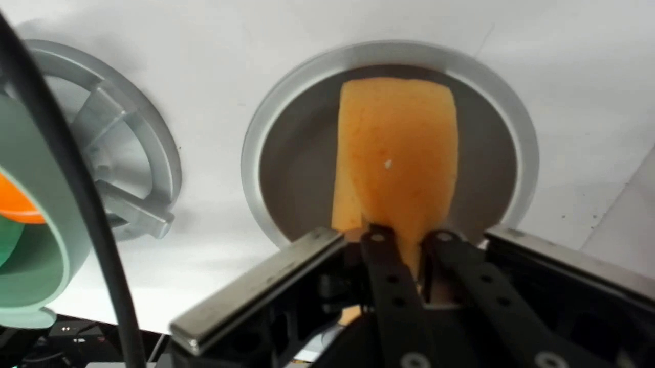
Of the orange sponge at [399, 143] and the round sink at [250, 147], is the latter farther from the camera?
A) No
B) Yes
B
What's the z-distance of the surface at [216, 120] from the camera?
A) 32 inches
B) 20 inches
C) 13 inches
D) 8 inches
D
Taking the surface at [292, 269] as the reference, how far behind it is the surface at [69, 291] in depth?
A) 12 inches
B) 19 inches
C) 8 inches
C
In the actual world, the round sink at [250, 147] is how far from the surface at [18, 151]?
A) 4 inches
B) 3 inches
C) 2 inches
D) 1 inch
A
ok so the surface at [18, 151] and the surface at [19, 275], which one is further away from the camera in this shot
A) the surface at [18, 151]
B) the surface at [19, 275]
B
